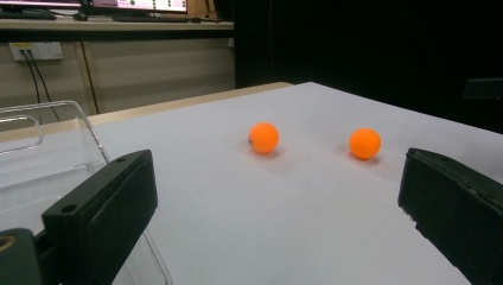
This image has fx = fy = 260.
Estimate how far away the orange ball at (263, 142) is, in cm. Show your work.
True size ≈ 4.0 cm
Endpoints: (263, 122), (263, 153)
Apparent size = 153 − 122 = 31 px
Distance = focal length × true size ÷ apparent size = 260 × 4.0 ÷ 31 = 33.5 cm
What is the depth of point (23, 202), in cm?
23.8
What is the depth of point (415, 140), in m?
0.409
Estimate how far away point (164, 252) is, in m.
0.200
